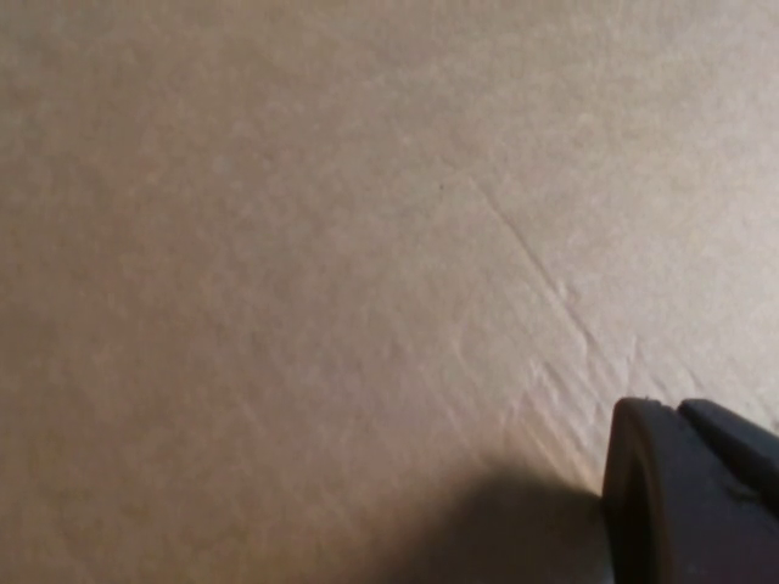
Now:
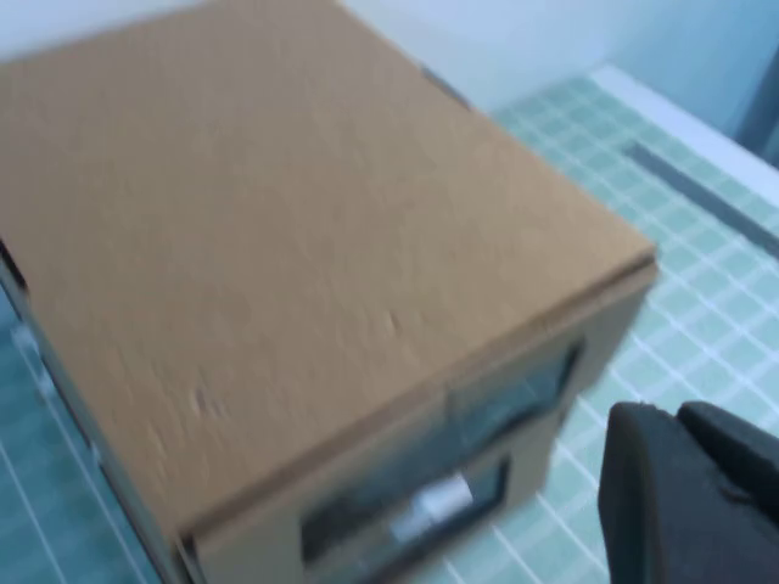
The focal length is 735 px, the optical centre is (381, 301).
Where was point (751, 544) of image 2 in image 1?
on the gripper
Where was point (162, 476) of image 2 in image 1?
out of view
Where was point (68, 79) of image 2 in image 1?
out of view
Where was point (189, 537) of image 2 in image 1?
out of view
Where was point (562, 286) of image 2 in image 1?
out of view
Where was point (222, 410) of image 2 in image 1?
out of view
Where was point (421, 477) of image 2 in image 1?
out of view
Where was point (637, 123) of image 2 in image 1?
out of view
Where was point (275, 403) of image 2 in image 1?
out of view
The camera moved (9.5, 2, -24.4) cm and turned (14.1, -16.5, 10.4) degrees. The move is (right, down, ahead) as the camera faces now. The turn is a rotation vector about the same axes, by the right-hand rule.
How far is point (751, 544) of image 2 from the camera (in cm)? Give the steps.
Match in image 1: it moves with the camera, so can't triangulate
Estimated depth ~ 7.5 cm
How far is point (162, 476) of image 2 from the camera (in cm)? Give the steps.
Match in image 1: out of view, so can't triangulate
Estimated depth ~ 29.7 cm
